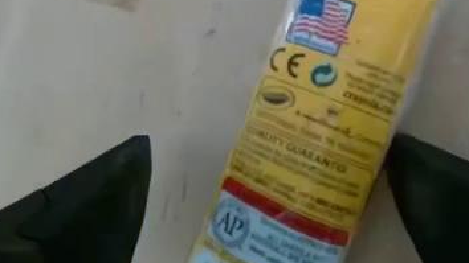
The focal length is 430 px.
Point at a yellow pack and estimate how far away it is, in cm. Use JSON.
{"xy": [266, 261], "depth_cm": 9.9}
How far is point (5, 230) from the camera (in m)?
0.061
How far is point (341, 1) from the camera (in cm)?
9.9
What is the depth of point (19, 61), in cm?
13.4
